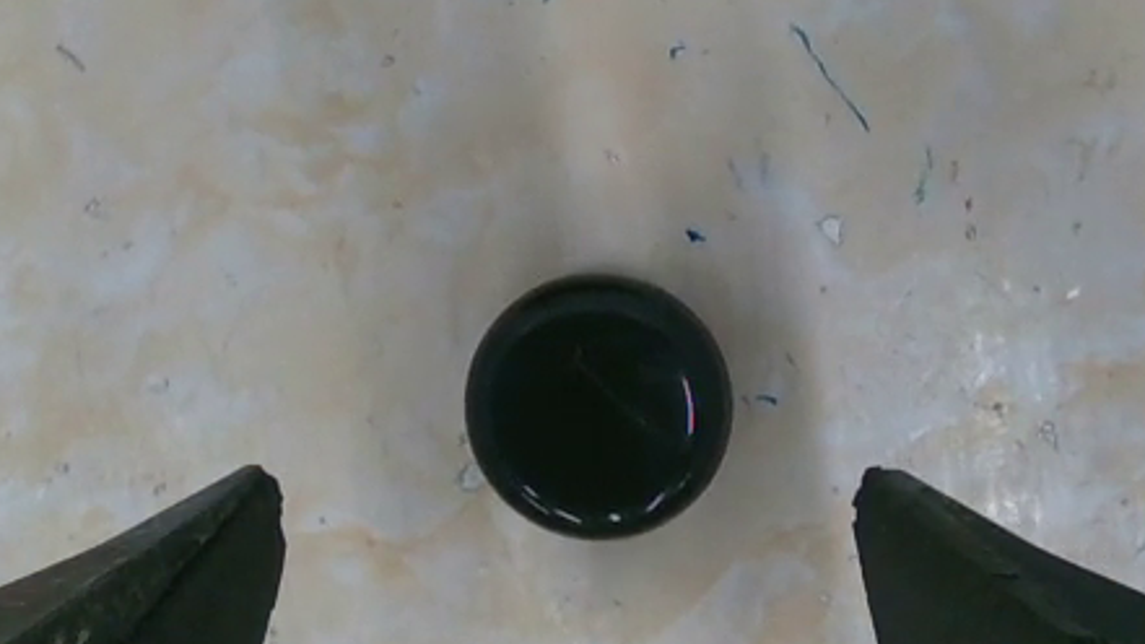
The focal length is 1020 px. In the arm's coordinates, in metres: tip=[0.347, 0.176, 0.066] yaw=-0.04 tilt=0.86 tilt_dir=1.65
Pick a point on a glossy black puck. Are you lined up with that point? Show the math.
Glossy black puck: at (598, 411)
Going straight down, the gripper lands at: (603, 458)
Offset right in the image ≈ -0.001 m
Offset up in the image ≈ 0.009 m
Image right, in the arm's axes = (cos(yaw), sin(yaw)) = (cos(-0.04), sin(-0.04)) = (0.999, -0.040)
Image up, in the arm's axes = (-sin(yaw), cos(yaw)) = (0.040, 0.999)
Move = offset right × image right + offset up × image up = -0.001 × (0.999, -0.040) + 0.009 × (0.040, 0.999) = (-0.001, 0.009) m
New position = tip + move = (0.347, 0.176) + (-0.001, 0.009) = (0.346, 0.185) m
Distance to move = √((-0.001)² + 0.009²) = 0.009 m
Lined up (within 0.02 m)? 0.009 < 0.02, so yes
